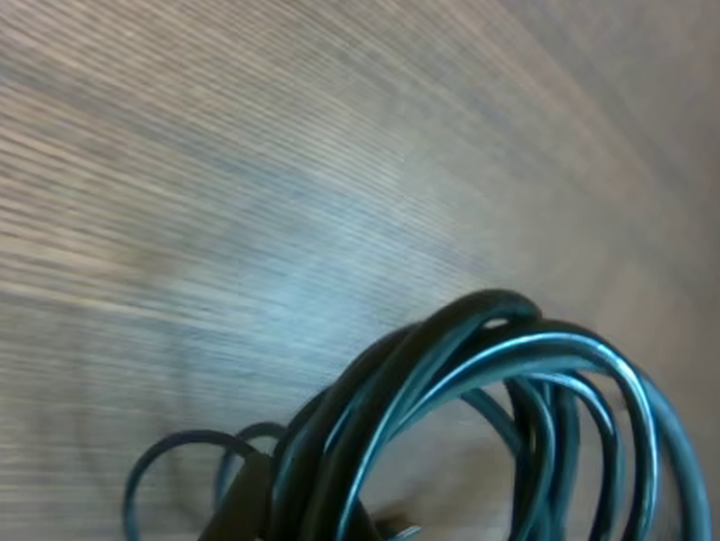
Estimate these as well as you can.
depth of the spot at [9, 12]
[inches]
4.9 in
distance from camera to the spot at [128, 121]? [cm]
15.0 cm
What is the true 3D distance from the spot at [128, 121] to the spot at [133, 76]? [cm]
1.2 cm
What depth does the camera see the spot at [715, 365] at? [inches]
20.3 in
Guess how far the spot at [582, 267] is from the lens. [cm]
32.6 cm
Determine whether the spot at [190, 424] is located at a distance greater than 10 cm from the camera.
yep
